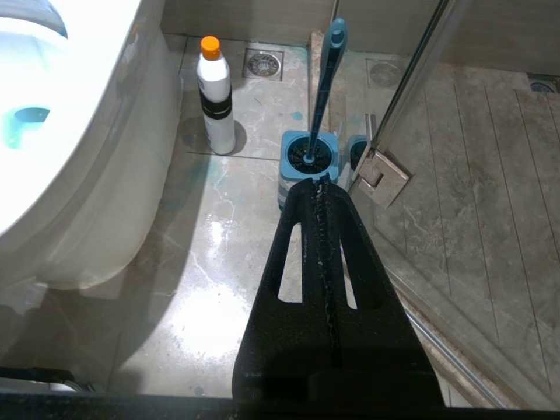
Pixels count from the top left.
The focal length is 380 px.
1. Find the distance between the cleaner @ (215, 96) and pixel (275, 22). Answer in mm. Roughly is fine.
394
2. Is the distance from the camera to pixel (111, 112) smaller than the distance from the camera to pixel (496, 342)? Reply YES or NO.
YES.
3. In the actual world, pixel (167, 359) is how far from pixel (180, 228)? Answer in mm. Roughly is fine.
249
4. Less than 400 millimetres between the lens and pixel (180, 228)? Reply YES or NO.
NO.
